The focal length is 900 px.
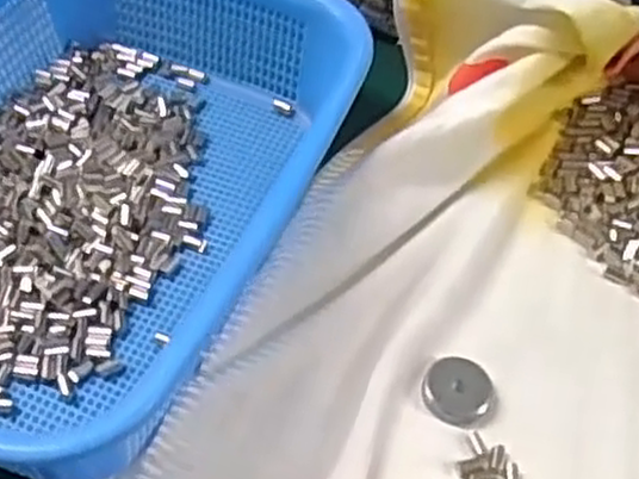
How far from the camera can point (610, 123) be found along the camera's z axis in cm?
51.0

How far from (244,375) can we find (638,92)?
29.0cm

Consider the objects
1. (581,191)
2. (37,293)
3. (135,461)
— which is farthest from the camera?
(581,191)

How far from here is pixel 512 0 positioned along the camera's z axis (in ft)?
1.45

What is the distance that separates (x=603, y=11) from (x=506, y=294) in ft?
0.47

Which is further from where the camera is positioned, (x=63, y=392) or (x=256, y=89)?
(x=256, y=89)

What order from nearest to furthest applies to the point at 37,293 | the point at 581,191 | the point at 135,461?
1. the point at 135,461
2. the point at 37,293
3. the point at 581,191

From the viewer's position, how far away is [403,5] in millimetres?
474

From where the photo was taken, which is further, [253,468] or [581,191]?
[581,191]

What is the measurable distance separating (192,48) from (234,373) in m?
0.21

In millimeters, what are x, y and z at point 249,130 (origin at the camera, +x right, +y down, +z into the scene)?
(-38, -59, 488)

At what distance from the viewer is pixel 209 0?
49.3 centimetres

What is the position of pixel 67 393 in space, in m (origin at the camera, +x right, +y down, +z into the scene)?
(-0.109, 0.067, 0.384)

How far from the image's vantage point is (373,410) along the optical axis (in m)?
0.39

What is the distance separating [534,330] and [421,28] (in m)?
0.17

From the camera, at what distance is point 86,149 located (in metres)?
0.46

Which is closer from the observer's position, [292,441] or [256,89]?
[292,441]

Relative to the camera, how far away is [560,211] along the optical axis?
47.3 centimetres

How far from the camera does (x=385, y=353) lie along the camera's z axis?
0.41 m

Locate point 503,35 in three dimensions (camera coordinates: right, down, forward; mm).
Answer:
(91, -102, 457)

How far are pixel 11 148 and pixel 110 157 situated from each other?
0.169 feet

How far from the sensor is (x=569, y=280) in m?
0.45

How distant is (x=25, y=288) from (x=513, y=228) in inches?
9.49
